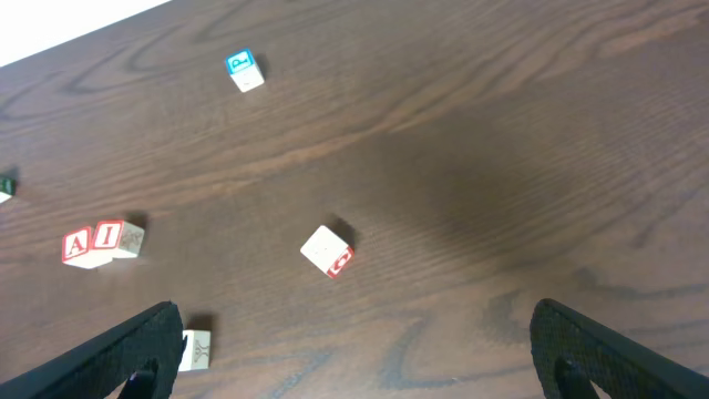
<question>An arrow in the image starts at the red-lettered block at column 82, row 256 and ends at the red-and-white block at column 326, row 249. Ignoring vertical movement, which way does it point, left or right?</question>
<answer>right</answer>
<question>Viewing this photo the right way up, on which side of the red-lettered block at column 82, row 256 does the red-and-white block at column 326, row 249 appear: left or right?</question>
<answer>right</answer>
